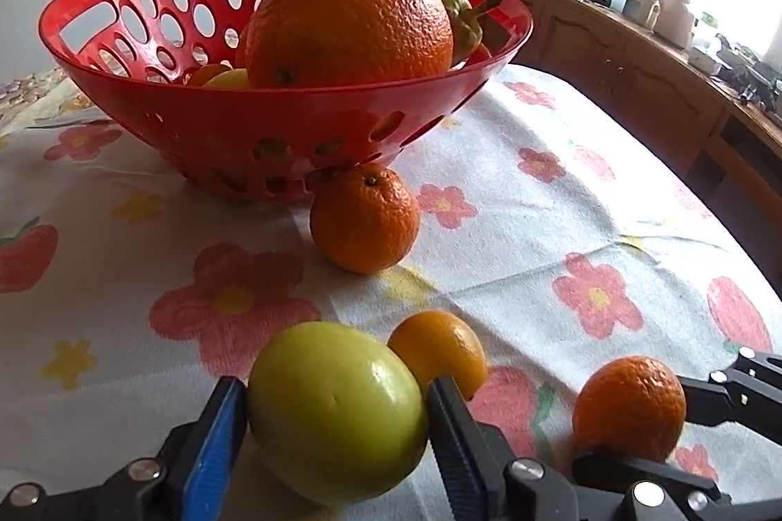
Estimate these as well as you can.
will need to grip the green fruit seen at (334, 407), how wide is it
(in centimetres) Roughly is fine. Don't use digits.
five centimetres
What is the direct line distance between the green fruit seen at (334, 407) and the small orange seen at (628, 410) (centimetres)? Roughly is fine. Don't use digits.
ten centimetres
How far off is the red perforated basket seen at (260, 143) from whoever took this picture (centimetres)? Roughly is fine. Don't use digits.
fourteen centimetres
Depth of the green fruit seen at (334, 407) from the viewer (centimetres)? Roughly is fine. Don't use digits.
ten centimetres
Find the distance between the flower-print cloth seen at (55, 303) and the red perforated basket seen at (260, 143). (in centimetres) Roughly is fine. Don't use digits.
twelve centimetres
